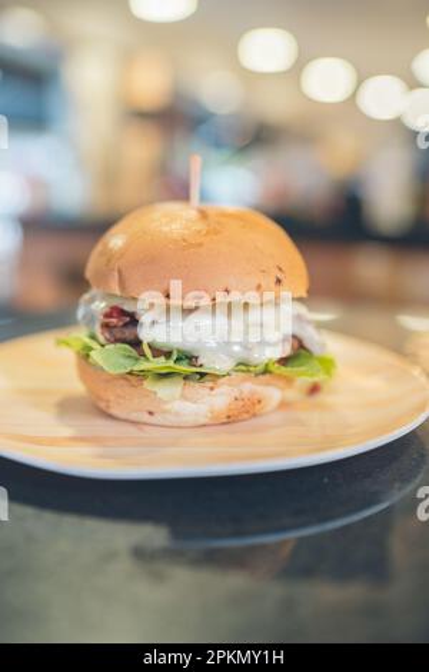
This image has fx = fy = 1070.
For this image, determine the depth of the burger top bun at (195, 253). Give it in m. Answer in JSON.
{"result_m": 0.503}
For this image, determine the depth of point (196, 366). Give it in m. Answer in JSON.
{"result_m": 0.507}
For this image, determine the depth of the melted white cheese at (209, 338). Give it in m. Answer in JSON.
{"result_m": 0.510}
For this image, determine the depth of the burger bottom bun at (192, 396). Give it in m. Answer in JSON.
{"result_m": 0.502}
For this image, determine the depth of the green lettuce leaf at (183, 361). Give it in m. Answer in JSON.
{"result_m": 0.507}
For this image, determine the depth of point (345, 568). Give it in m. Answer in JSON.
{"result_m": 0.379}
